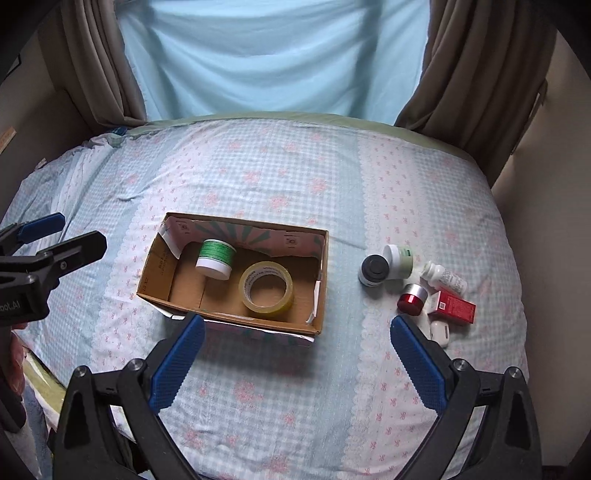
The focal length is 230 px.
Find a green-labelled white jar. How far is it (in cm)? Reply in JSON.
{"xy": [216, 258], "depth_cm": 38.7}
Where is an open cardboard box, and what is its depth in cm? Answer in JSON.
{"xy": [158, 274], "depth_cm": 37.6}
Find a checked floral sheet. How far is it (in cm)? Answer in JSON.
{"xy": [280, 177], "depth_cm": 54.5}
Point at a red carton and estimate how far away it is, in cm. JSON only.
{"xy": [453, 305], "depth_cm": 36.1}
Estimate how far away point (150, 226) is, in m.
0.49
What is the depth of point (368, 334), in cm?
38.6
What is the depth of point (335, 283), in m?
0.43
